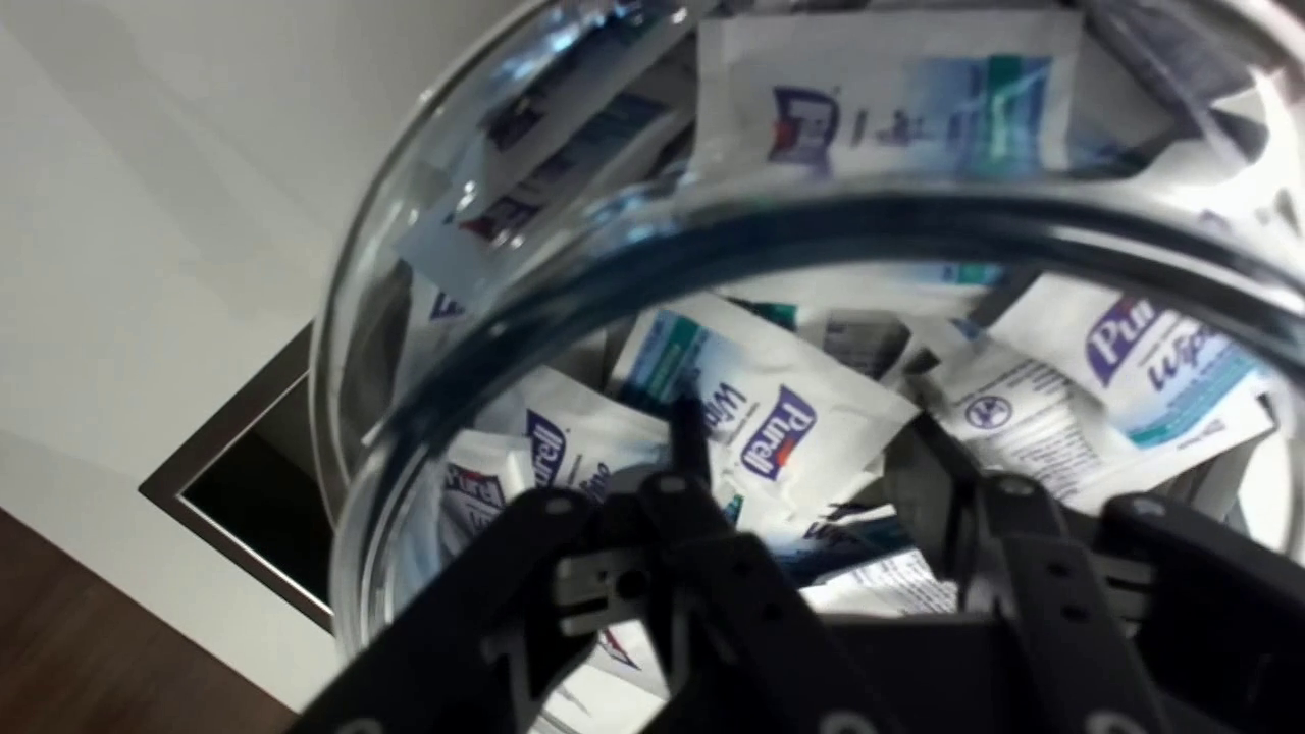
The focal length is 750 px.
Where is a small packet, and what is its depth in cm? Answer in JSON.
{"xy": [803, 419], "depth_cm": 15.9}
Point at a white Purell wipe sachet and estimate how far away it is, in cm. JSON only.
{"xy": [1153, 363], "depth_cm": 13.7}
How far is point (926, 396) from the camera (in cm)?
15.6
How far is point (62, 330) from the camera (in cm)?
39.6
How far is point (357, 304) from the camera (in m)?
0.158
